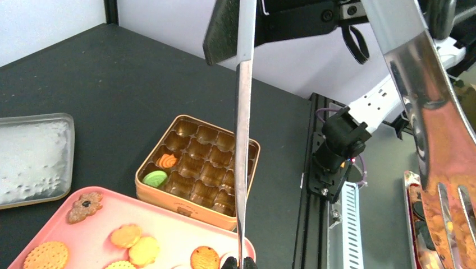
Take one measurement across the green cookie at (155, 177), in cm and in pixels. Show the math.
True size ~ 3.1 cm
Opposite edges: (148, 185), (162, 171)
Size in pixels = sqrt((162 - 148)**2 + (185 - 171)**2) = 20 px
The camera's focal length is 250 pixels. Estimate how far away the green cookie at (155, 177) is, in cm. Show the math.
Distance = focal length * true size / size in pixels = 250 * 3.1 / 20 = 38.8 cm
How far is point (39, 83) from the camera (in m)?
0.53
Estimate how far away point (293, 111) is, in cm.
71.0
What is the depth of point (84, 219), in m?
0.36
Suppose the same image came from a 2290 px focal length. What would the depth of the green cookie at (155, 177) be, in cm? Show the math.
Distance = focal length * true size / size in pixels = 2290 * 3.1 / 20 = 354.9 cm
